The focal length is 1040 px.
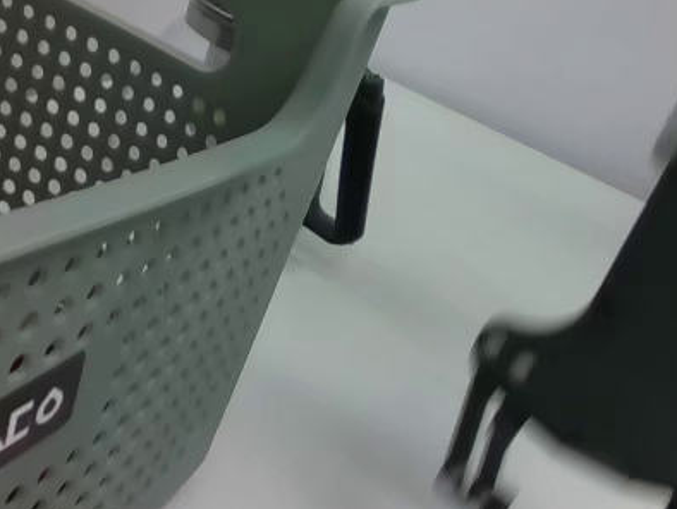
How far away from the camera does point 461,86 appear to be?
0.94 m

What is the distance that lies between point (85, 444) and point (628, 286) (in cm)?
15.5

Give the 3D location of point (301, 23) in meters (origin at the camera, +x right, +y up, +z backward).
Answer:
(-0.012, 0.077, -0.351)

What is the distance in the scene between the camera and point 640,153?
35.74 inches

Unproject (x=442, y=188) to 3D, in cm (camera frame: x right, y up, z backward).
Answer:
(7.3, 4.7, -74.0)

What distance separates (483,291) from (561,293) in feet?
0.21

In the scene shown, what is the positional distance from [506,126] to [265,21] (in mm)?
609

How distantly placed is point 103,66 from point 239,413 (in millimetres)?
146

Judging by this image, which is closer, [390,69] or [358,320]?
[358,320]

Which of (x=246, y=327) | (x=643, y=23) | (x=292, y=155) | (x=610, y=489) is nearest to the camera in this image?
(x=292, y=155)

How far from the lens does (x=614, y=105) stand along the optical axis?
0.90 m

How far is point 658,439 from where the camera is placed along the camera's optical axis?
0.29 metres

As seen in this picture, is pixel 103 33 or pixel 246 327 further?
pixel 103 33

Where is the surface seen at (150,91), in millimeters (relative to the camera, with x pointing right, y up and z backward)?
(-69, 60, -387)

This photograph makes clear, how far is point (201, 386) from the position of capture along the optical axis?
1.049ft

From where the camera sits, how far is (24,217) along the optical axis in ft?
0.60

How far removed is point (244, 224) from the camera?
281mm

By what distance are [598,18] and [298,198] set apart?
0.64 metres

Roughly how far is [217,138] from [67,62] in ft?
0.23

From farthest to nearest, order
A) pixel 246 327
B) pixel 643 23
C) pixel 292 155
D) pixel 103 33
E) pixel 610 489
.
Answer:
pixel 643 23 > pixel 610 489 > pixel 103 33 > pixel 246 327 > pixel 292 155

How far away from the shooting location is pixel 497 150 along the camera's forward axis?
865 millimetres

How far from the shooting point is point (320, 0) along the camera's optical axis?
34.5 centimetres

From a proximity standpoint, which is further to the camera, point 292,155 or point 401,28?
point 401,28
